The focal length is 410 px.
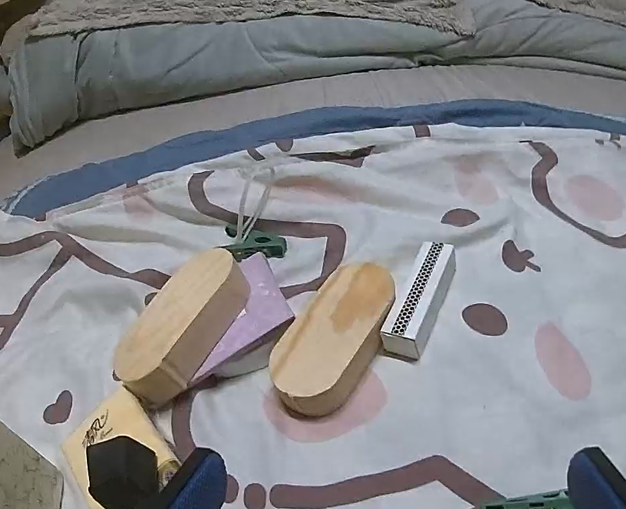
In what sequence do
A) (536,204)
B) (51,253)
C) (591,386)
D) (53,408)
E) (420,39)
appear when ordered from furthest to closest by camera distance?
(420,39)
(51,253)
(536,204)
(53,408)
(591,386)

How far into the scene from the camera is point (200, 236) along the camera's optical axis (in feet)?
0.961

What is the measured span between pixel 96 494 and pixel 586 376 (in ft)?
0.804

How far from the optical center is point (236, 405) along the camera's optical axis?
20.0cm

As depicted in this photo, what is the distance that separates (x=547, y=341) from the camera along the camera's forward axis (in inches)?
7.62

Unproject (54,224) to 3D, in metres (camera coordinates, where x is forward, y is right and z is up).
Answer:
(0.307, -0.226, 0.037)

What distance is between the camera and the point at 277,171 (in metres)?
0.308

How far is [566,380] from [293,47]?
53.8cm

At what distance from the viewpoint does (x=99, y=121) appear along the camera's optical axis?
558 millimetres

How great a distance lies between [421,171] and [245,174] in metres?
0.132

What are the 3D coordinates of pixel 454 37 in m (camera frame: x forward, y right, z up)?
(0.535, 0.190, 0.338)

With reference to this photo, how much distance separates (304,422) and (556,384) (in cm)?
13.1

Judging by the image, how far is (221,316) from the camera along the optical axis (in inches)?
8.43

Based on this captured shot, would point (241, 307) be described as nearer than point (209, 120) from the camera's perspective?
Yes

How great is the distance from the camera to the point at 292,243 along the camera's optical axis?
0.276m

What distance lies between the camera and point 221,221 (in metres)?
0.296

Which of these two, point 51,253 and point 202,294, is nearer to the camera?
point 202,294
